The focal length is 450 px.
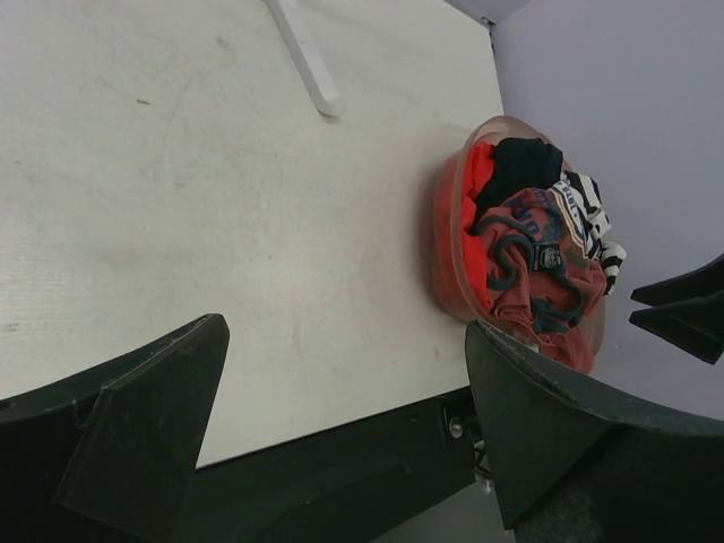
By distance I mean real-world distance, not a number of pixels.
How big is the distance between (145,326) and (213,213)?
0.130m

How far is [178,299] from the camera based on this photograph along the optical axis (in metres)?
0.412

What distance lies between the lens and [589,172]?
0.845 meters

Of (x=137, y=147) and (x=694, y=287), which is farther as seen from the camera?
(x=694, y=287)

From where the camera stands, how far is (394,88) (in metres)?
0.683

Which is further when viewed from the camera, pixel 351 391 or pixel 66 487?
pixel 351 391

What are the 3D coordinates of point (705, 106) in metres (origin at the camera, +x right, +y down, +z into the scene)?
(0.562, -0.276, 0.714)

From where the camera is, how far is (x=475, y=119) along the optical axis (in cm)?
82.9

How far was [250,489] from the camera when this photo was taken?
0.425m

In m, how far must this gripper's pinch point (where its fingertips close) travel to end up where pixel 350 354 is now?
0.392

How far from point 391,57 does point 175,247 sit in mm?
474

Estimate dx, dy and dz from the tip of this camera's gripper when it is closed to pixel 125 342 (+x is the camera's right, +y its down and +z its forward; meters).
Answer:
(-0.195, 0.039, 0.227)

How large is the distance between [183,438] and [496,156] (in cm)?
65.4

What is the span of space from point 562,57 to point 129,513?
103.4cm

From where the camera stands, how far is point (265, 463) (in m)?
0.439

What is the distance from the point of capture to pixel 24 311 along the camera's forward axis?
0.334m

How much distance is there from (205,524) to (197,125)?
15.07 inches

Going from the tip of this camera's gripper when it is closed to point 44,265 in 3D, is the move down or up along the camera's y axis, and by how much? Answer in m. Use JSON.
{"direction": "up", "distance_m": 0.026}

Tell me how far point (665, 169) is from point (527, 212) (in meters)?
0.337

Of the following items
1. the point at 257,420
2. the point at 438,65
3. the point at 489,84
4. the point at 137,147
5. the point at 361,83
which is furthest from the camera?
the point at 489,84

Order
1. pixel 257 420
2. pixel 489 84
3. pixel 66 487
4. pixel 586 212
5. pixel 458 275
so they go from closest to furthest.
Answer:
pixel 66 487 < pixel 257 420 < pixel 458 275 < pixel 586 212 < pixel 489 84

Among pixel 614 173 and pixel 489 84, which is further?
pixel 489 84

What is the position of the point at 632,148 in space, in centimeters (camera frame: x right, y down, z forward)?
(49.1, -22.9, 79.0)

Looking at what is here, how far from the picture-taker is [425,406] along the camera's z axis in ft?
1.987

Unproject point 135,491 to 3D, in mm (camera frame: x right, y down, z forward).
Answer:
(-47, 45, 91)

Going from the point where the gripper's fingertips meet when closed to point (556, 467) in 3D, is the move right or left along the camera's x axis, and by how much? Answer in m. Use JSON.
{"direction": "right", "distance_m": 0.040}

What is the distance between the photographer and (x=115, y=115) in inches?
15.87
